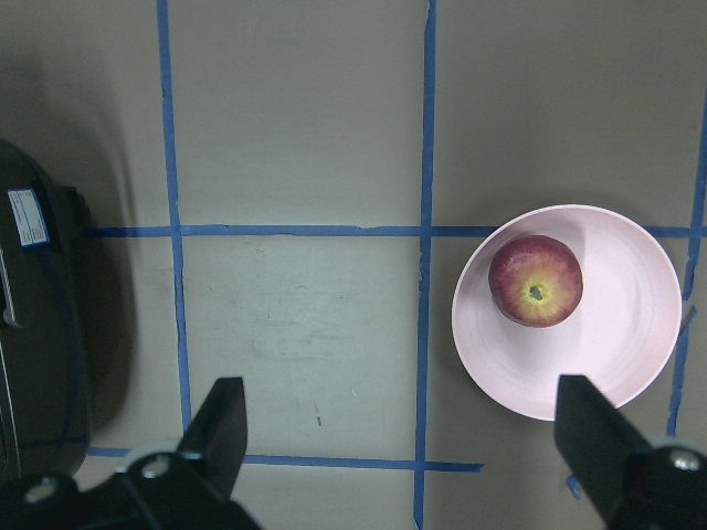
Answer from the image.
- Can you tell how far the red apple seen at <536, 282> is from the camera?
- 41.1 cm
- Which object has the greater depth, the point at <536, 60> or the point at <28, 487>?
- the point at <536, 60>
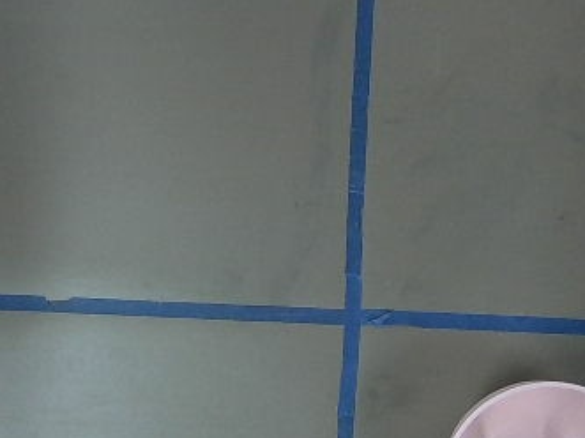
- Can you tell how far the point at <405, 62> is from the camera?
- 49.2 cm
